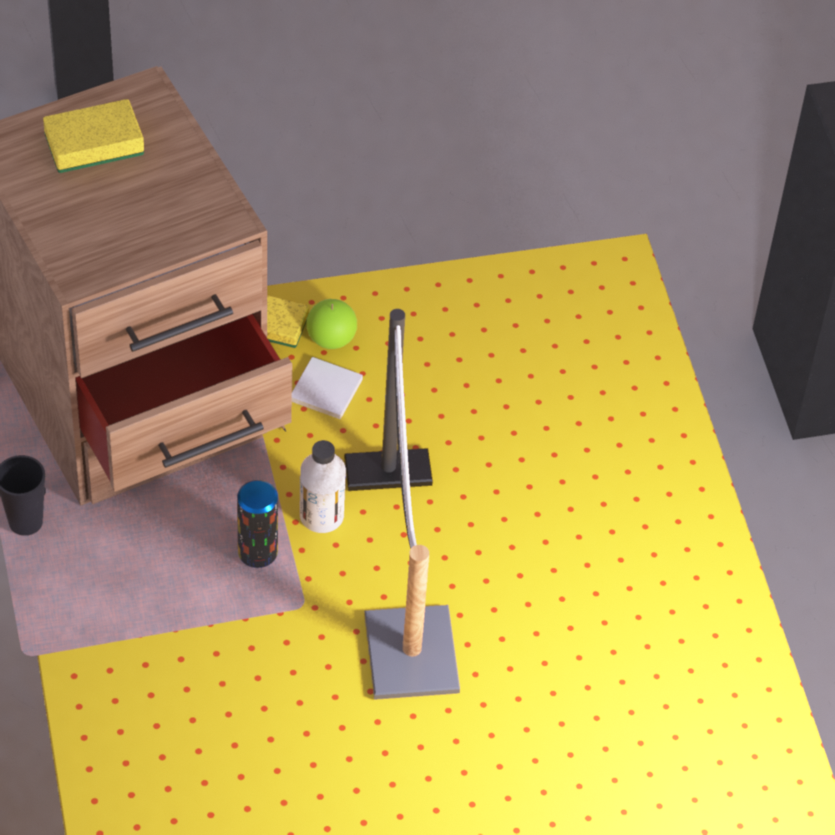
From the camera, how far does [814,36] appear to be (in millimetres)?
5606

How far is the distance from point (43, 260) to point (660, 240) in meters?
2.068

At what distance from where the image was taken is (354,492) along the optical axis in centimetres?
374.8

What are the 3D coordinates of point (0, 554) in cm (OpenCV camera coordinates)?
(-71.8, 23.6, 477.0)

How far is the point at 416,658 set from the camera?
11.734ft

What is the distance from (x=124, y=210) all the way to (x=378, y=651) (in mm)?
654

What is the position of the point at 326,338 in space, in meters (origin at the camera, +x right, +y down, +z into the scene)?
(-0.126, -0.110, 3.852)

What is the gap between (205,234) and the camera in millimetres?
3455

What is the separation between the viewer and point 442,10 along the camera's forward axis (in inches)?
220.66

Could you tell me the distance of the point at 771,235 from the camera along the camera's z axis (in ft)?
17.330

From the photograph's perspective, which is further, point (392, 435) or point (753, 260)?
point (753, 260)

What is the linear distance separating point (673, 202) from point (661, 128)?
19.3cm

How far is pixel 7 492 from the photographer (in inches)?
141.45

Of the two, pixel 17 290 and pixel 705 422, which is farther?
pixel 705 422

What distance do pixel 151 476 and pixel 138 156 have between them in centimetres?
40.9

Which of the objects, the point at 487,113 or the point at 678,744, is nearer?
the point at 678,744

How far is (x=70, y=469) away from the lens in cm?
368.8
